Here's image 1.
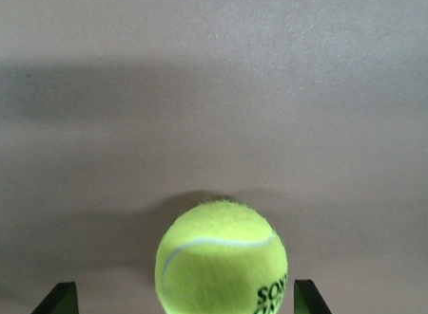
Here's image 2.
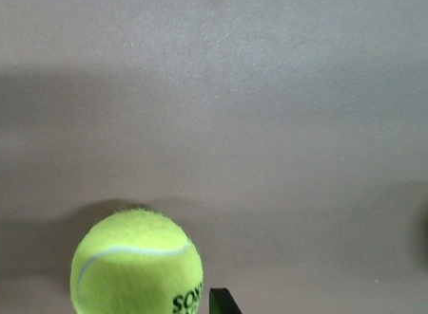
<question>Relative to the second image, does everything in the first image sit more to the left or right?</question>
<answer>right</answer>
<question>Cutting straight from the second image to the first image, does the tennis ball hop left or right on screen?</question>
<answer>right</answer>
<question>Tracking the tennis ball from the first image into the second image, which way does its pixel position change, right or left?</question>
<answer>left</answer>
